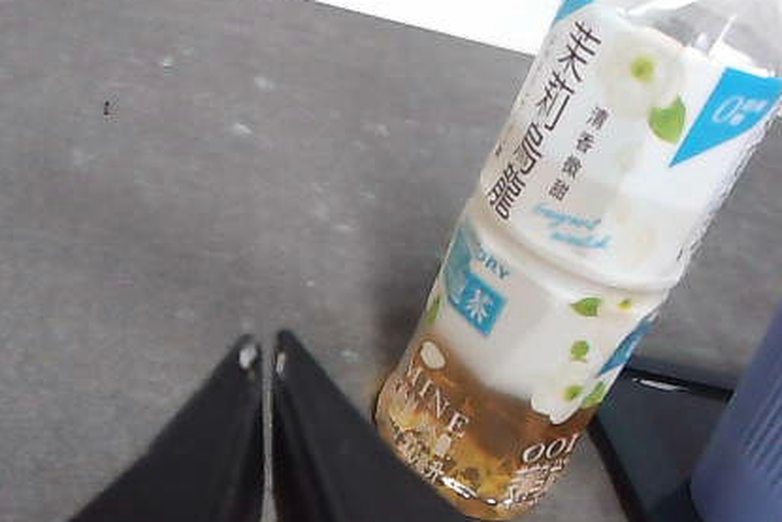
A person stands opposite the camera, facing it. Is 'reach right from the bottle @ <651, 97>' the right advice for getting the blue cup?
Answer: no
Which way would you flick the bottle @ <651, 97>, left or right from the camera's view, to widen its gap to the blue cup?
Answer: left
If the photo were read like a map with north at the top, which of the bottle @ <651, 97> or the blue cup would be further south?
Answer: the blue cup
